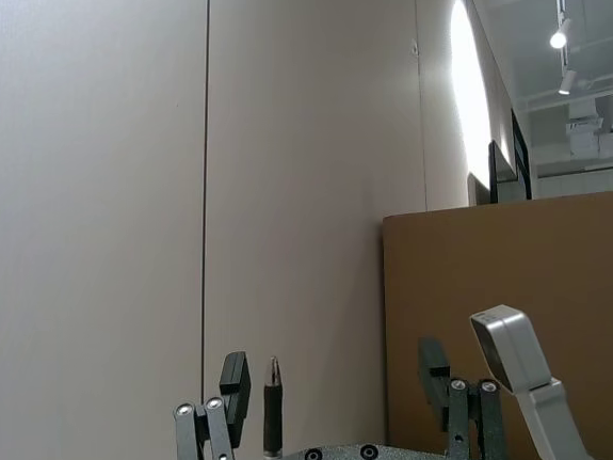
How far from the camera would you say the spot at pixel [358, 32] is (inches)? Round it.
It's about 40 in away.
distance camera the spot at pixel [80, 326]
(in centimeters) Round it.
About 42 cm from the camera.
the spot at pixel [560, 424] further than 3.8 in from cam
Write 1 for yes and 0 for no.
1
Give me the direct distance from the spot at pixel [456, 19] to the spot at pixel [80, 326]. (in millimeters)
Straight line: 2095 mm.
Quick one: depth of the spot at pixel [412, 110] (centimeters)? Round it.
Roughly 131 cm from the viewpoint.
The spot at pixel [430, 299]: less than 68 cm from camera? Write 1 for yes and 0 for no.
0
